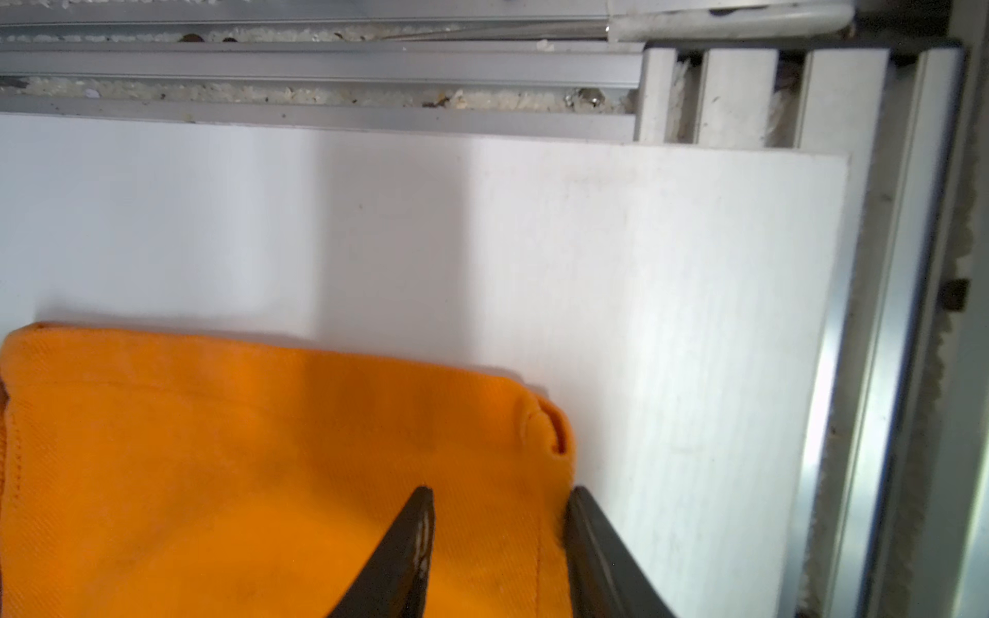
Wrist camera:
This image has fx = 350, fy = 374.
Distance from the claw tips to the orange cloth at (x=214, y=470) is estimated at ten centimetres.
